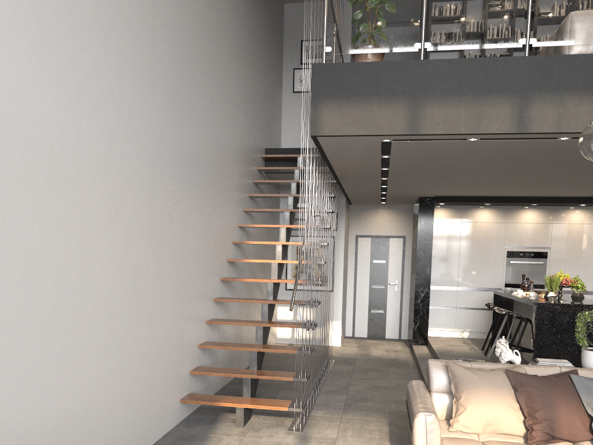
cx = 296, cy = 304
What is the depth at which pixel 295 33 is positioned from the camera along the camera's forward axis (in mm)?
8811

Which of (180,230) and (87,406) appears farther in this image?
(180,230)

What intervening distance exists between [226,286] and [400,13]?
338 centimetres

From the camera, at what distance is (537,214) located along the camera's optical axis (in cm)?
856

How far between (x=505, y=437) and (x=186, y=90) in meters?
3.98

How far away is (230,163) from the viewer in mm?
6105

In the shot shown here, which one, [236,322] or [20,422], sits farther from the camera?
[236,322]

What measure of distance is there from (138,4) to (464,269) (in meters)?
6.74

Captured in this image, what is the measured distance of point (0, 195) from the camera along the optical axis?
96.6 inches

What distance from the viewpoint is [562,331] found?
5.69m

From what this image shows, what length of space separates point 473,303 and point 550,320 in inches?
125

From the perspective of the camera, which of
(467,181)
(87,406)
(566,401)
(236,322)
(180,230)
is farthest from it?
(467,181)

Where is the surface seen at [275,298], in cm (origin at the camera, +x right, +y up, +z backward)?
(-25, 7, -594)

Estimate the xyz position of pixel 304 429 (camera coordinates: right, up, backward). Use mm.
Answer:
(73, -1159, -4718)

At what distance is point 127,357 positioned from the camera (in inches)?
148

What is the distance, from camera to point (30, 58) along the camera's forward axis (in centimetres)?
262

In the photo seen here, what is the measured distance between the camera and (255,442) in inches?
171

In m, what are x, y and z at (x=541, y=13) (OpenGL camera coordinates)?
(1.97, 2.35, -4.08)

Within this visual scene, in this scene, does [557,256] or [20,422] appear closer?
[20,422]

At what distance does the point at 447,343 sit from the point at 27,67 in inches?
279

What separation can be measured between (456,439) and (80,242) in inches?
109

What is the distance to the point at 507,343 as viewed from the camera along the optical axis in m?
4.20

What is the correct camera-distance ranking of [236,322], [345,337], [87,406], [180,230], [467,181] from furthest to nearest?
[345,337]
[467,181]
[236,322]
[180,230]
[87,406]
